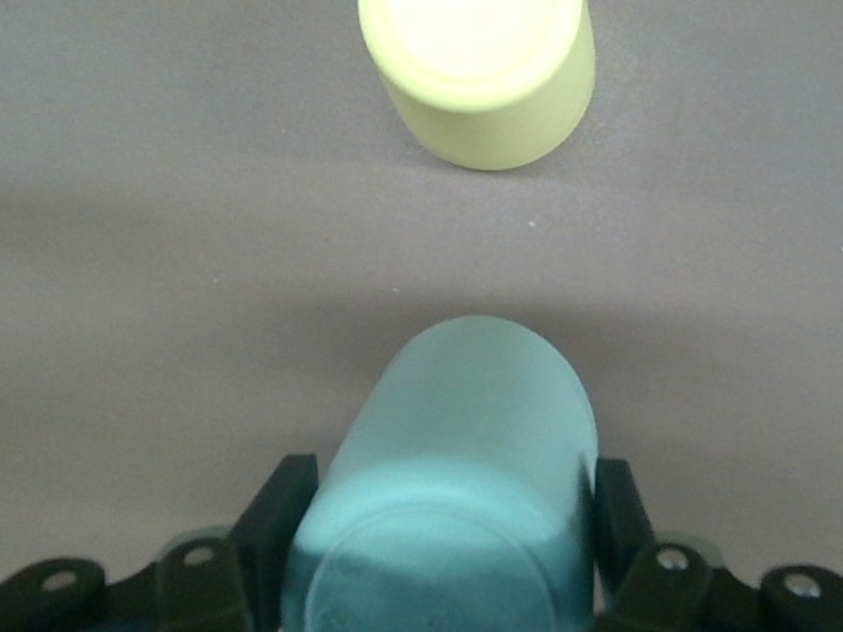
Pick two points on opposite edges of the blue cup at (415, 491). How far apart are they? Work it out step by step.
Actual size ≈ 5.5 cm
Opposite edges: (319, 491), (590, 491)
Apparent size = 590 - 319 = 271 px
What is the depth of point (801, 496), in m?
0.250
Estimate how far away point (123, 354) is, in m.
0.260
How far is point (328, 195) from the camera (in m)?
0.254
